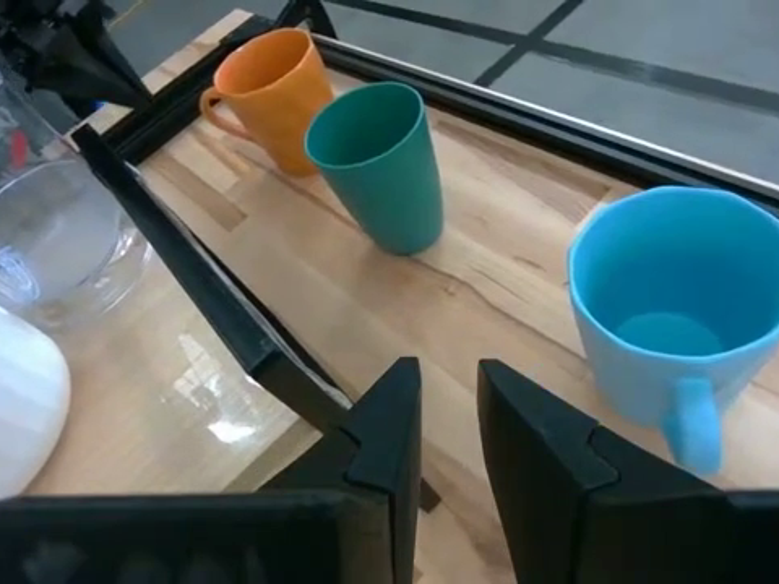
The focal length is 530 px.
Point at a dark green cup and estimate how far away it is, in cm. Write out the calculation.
Pixel: (369, 138)
Opposite edges: (342, 97), (440, 232)
Apparent size = sqrt((440 - 342)**2 + (232 - 97)**2) = 167 px
Physical size ~ 11.3 cm
Depth = focal length * physical size / apparent size = 530 * 11.3 / 167 = 35.9 cm
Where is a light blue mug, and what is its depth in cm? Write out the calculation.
Pixel: (690, 281)
Opposite edges: (617, 411), (728, 193)
Apparent size = sqrt((728 - 617)**2 + (411 - 193)**2) = 245 px
Physical size ~ 11.6 cm
Depth = focal length * physical size / apparent size = 530 * 11.6 / 245 = 25.1 cm
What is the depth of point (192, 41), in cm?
73.6
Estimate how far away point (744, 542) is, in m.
0.039
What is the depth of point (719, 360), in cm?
18.9
